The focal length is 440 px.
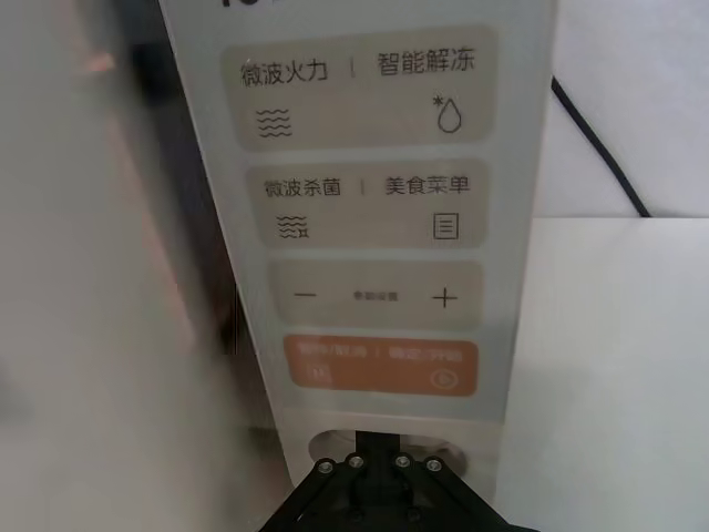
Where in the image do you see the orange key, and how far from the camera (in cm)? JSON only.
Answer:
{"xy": [379, 367], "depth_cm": 13.4}

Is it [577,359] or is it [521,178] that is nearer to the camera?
[521,178]

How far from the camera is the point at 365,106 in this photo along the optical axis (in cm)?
9.4

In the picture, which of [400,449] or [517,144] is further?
[400,449]

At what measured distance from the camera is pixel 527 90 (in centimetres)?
8.7

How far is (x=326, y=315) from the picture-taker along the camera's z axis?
0.127 m

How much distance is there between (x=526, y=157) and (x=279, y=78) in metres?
0.056

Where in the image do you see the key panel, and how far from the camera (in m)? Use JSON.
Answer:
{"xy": [366, 222], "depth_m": 0.109}

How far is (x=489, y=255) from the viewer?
108 mm

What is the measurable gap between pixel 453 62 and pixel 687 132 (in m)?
0.359

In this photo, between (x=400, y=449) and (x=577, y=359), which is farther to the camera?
(x=577, y=359)

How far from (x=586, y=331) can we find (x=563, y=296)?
38 mm

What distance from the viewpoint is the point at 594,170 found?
1.230ft

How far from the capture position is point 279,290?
12.5 centimetres

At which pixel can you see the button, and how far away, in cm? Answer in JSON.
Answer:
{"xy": [453, 447], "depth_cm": 14.9}

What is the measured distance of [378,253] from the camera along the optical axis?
0.370 feet

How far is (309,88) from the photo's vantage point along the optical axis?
0.308 feet

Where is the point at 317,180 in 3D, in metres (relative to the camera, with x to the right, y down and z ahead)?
(-0.009, -0.021, 0.105)

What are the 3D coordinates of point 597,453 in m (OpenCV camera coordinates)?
(0.114, 0.087, 0.202)

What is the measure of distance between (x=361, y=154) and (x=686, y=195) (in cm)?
39.1
